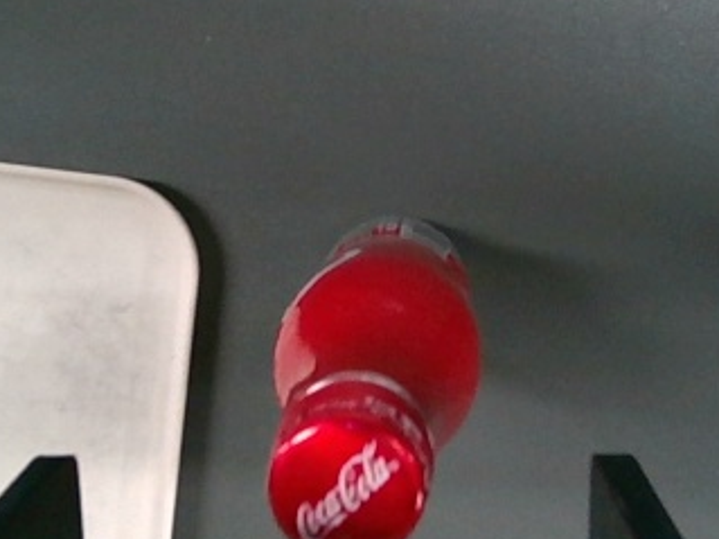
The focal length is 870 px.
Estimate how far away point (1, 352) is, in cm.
32.5
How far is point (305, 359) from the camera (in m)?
0.18
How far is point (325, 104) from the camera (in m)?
0.32
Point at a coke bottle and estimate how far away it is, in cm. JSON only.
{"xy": [377, 348], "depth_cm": 17.7}
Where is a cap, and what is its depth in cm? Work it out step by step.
Position in the image: (352, 461)
Edges: (269, 469), (431, 469)
Size in the image = 431 - 269 = 162 px
Actual size ≈ 2.7 cm
Depth = focal length · actual size / size in the image = 870 · 2.7 / 162 = 14.5 cm
